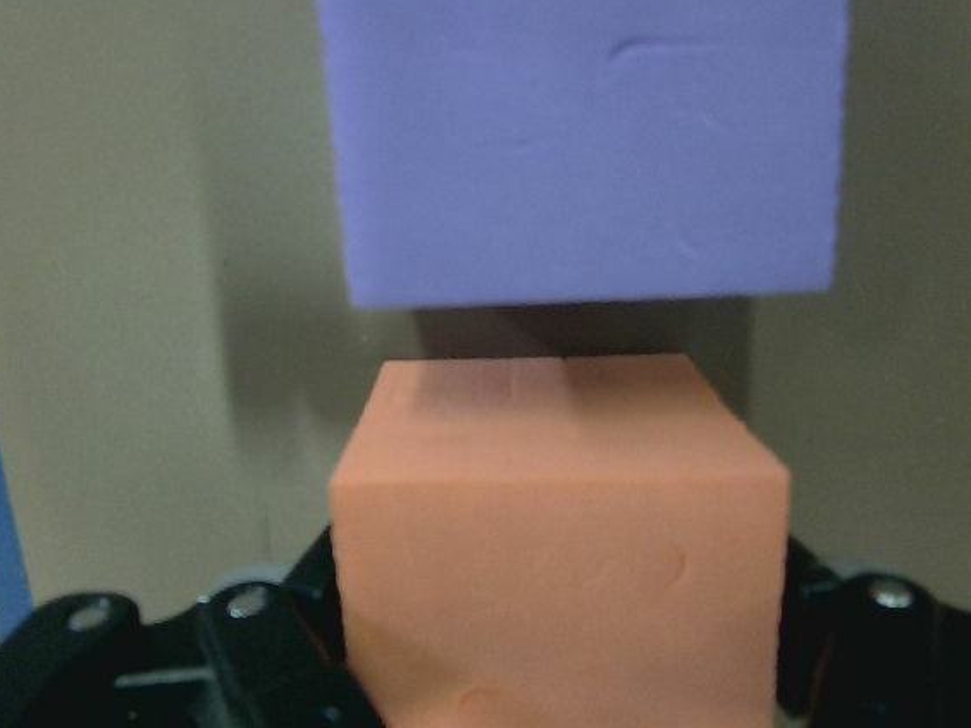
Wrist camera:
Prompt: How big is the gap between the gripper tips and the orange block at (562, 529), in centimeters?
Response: 5.0

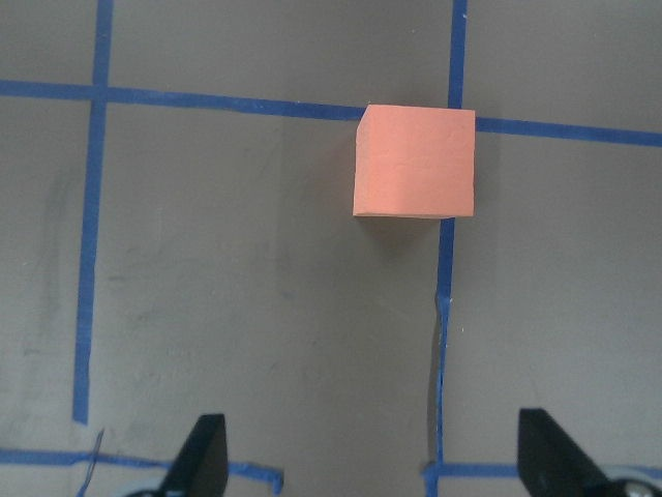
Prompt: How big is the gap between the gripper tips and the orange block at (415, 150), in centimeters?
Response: 16.0

